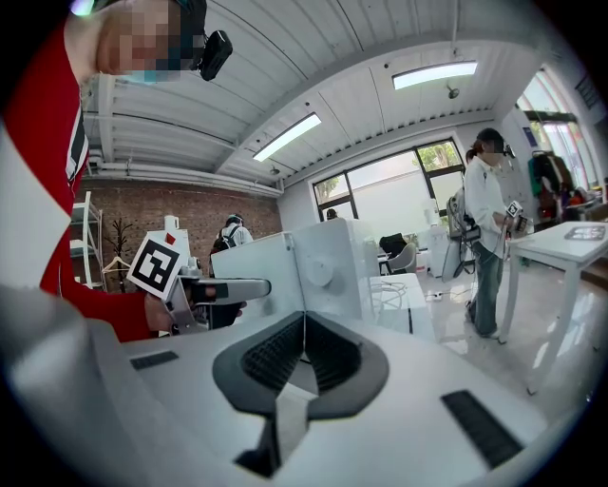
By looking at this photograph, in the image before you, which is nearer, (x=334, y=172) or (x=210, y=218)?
(x=210, y=218)

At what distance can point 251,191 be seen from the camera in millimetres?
3164

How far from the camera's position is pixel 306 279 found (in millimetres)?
219

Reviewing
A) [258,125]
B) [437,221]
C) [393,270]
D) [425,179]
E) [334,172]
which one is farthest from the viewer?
[334,172]

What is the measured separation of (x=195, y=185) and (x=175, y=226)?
1.140 meters

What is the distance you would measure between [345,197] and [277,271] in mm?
3315

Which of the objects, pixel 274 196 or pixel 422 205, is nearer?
pixel 422 205

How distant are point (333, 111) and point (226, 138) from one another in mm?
1708

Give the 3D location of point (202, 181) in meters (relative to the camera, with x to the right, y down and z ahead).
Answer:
(-1.851, -1.080, 2.192)

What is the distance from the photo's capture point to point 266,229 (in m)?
3.519

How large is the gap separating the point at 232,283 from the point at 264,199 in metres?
3.759

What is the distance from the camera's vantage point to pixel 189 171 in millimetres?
1891

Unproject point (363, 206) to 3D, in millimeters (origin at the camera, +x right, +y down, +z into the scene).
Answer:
(1323, -752, 3040)

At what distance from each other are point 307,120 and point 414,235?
2.828 m

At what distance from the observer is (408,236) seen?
260.0cm

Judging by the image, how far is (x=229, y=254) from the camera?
32.4 centimetres

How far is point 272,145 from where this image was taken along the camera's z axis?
5.927ft

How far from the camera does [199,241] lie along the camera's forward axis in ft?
7.211

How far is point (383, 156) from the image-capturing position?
2644 millimetres

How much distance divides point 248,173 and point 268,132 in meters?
1.226

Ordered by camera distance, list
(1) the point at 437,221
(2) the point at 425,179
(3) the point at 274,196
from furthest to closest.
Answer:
(3) the point at 274,196 → (2) the point at 425,179 → (1) the point at 437,221

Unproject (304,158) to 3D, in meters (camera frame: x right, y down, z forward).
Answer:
(0.004, -1.807, 2.910)

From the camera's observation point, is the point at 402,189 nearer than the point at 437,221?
No
